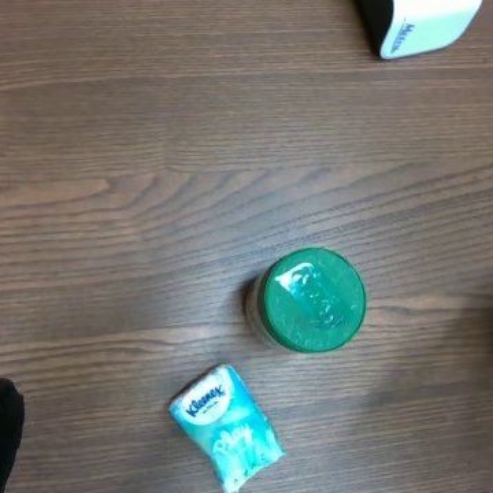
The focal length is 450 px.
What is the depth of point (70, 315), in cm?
33.1
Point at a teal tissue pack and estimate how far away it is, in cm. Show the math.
Pixel: (218, 415)
Edge pixels: (201, 446), (258, 407)
Size in the image = √((258 - 201)² + (446 - 407)²) = 69 px
True size ≈ 4.6 cm
Depth = focal length · true size / size in the image = 450 · 4.6 / 69 = 30.0 cm
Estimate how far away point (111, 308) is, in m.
0.336
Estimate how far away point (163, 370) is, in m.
0.333
